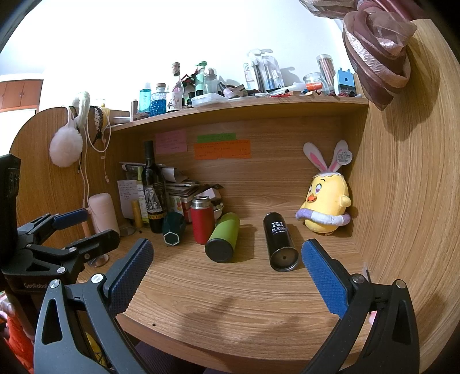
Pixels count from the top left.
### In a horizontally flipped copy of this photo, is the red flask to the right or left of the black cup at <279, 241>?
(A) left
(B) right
(B) right

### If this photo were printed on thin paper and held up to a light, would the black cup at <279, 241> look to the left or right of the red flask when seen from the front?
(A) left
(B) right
(B) right

